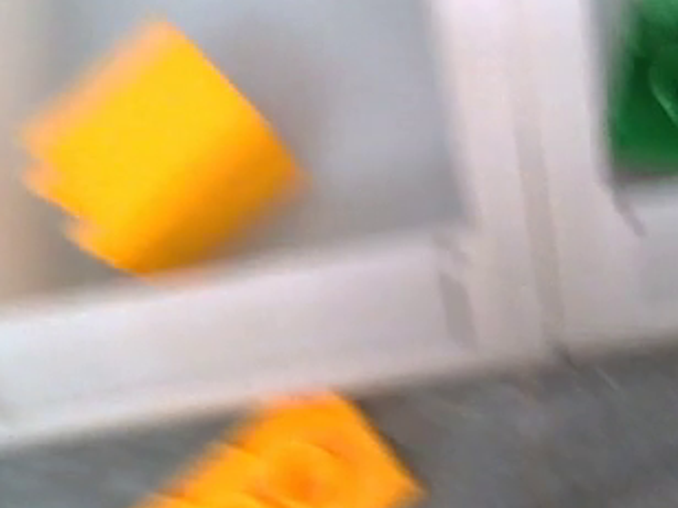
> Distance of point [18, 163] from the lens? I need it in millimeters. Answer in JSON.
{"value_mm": 201}
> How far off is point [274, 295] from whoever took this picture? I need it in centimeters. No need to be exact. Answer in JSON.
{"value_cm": 15}
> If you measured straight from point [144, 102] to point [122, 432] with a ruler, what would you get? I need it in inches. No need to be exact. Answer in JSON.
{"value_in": 3}
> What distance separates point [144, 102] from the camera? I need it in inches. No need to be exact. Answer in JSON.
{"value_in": 7}
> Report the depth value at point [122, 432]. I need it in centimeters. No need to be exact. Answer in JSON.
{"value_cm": 20}
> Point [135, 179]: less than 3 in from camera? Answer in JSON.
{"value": false}
